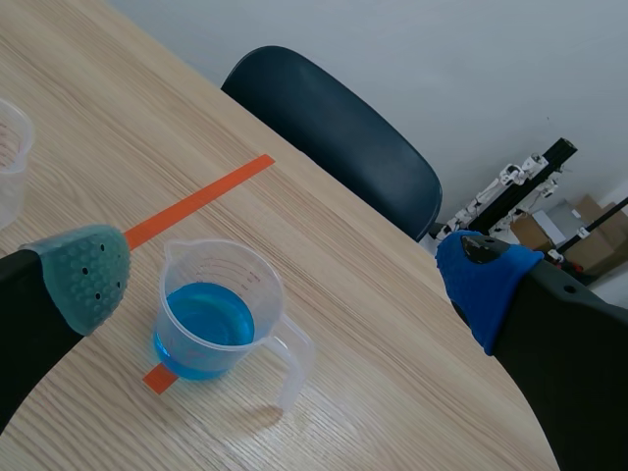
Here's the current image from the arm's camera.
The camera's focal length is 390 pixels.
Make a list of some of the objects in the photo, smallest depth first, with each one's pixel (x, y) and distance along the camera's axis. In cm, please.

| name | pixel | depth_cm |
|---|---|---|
| clear plastic measuring cup | [16, 129] | 29.9 |
| orange tape strip | [160, 378] | 30.0 |
| clear plastic measuring cup | [234, 266] | 32.0 |
| orange tape strip | [144, 232] | 37.8 |
| dark blue chair | [310, 109] | 65.8 |
| cardboard box | [605, 248] | 197.2 |
| cardboard box | [528, 232] | 199.3 |

